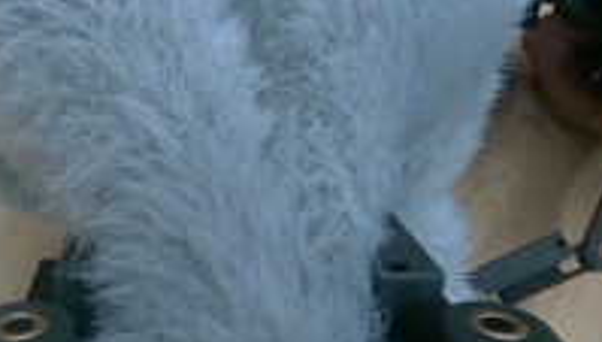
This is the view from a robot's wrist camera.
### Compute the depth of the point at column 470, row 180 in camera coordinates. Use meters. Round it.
Somewhere near 0.26 metres.

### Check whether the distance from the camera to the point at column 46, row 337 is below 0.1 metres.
Yes.

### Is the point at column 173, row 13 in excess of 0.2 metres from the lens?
No.

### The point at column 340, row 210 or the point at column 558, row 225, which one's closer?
It looks like the point at column 340, row 210 is nearer.

